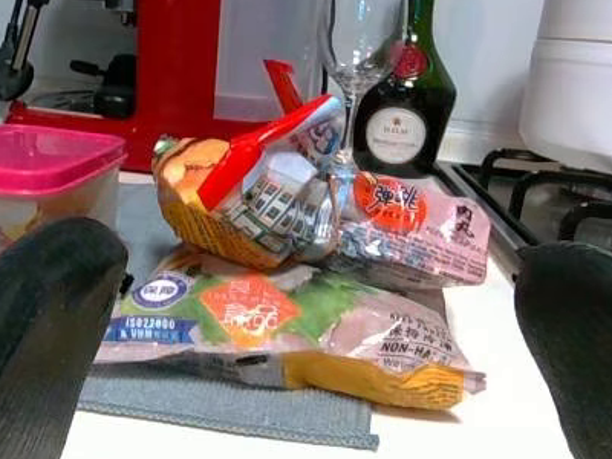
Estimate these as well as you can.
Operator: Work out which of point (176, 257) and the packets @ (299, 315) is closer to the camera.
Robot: The packets @ (299, 315)
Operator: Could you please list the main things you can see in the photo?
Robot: Food packets, cloth, bottle, glass, pink-lidded container, red machine, stove
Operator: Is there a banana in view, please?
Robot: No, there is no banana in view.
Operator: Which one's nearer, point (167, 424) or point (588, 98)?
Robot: Point (167, 424)
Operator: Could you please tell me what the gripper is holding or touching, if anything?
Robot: Nothing; the gripper is open
